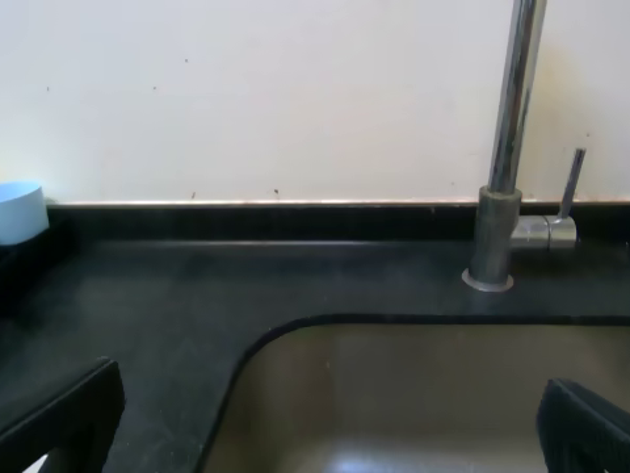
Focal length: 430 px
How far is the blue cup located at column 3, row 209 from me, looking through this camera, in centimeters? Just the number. 46.4
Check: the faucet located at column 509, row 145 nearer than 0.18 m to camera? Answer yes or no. No.
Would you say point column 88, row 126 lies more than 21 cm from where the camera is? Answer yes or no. Yes.
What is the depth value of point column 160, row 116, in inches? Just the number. 19.8
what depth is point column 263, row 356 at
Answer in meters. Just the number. 0.354
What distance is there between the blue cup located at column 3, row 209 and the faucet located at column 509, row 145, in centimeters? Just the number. 51.4
